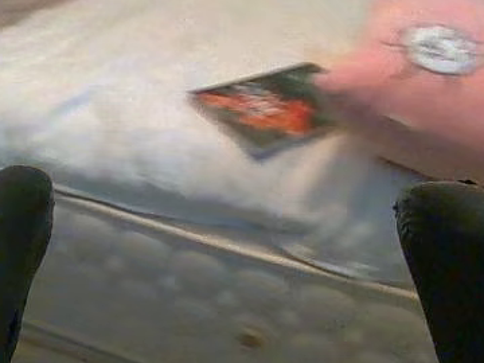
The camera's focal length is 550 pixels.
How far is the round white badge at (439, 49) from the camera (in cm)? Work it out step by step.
Physical size ≈ 6.4 cm
Edge pixels: (404, 49), (477, 49)
Size in pixels = 477 - 404 = 73 px
Distance from the camera = focal length · physical size / size in pixels = 550 · 6.4 / 73 = 48.2 cm
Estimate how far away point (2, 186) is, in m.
0.089
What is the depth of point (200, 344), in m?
0.614
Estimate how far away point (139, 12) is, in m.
0.966
